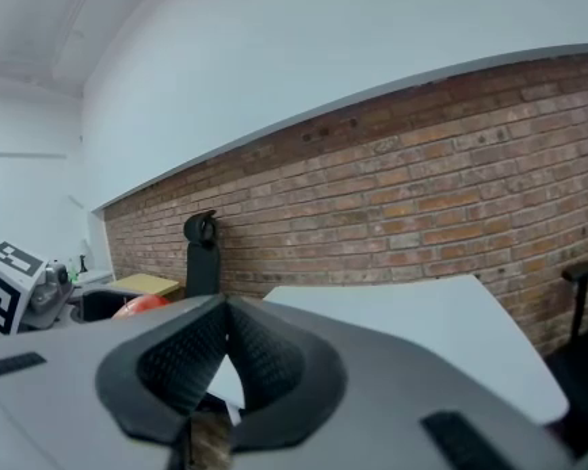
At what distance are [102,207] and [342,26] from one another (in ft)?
7.484

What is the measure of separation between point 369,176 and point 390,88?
0.310m

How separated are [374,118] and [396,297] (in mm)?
620

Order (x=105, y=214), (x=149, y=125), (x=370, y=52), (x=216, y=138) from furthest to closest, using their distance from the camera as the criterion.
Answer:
(x=105, y=214), (x=149, y=125), (x=216, y=138), (x=370, y=52)

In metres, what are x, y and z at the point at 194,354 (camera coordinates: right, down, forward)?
(-0.041, 0.056, 0.081)

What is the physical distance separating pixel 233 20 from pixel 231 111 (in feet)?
1.518

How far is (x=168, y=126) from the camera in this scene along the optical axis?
83.9 cm

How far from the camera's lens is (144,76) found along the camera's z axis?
2.727ft

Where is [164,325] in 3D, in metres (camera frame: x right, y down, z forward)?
(-0.050, 0.039, 0.071)

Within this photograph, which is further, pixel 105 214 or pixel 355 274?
pixel 105 214

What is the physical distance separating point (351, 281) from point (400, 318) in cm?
27.5

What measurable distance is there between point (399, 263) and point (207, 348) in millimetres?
802

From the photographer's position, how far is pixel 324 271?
2.860 ft

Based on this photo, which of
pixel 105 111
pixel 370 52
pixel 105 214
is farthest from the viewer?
pixel 105 214

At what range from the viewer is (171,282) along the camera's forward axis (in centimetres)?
120.2

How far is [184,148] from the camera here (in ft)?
2.715

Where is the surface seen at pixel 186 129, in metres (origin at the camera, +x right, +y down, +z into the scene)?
(-0.501, -0.506, 0.801)

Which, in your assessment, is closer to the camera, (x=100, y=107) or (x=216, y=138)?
(x=216, y=138)

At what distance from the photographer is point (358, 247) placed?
2.644 ft

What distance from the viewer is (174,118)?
813 mm

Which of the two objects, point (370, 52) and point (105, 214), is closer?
point (370, 52)

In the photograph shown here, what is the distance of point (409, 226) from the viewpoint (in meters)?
0.729

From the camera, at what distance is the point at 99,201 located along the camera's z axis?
1.304 meters
